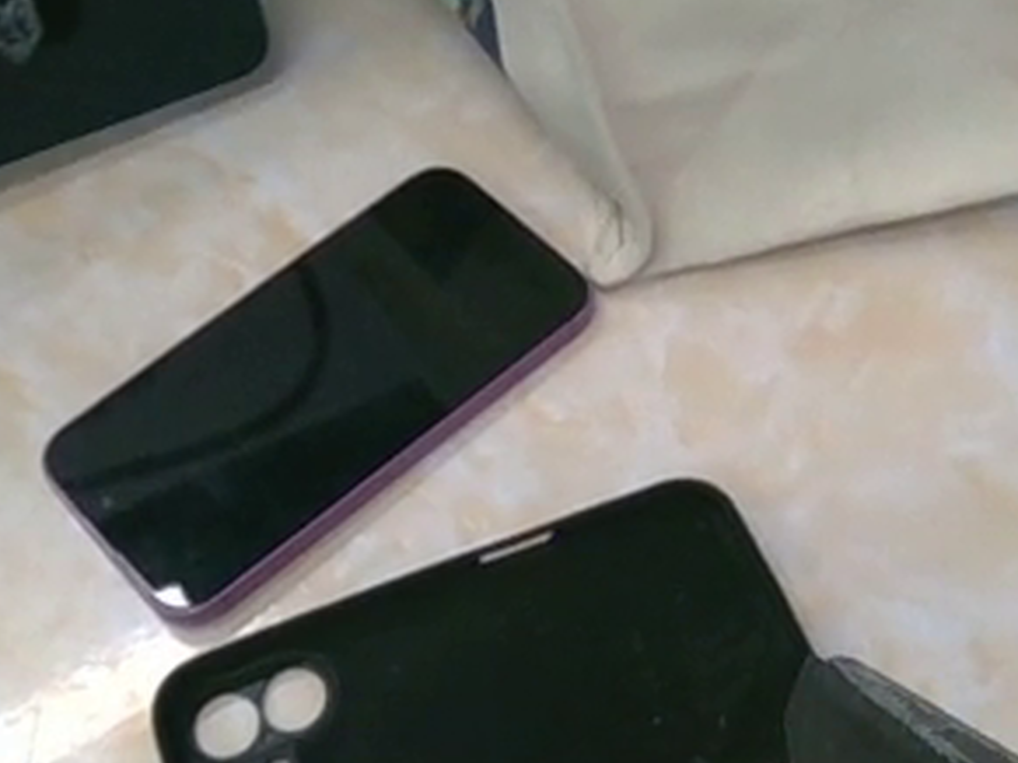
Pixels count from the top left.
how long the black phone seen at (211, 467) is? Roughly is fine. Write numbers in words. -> One hundred forty-five millimetres
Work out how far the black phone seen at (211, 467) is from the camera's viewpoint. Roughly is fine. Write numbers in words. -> Three hundred ninety-nine millimetres
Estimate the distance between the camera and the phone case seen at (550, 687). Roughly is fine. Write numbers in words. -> Three hundred sixty millimetres
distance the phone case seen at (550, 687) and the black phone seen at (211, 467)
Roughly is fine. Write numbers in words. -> One hundred eight millimetres
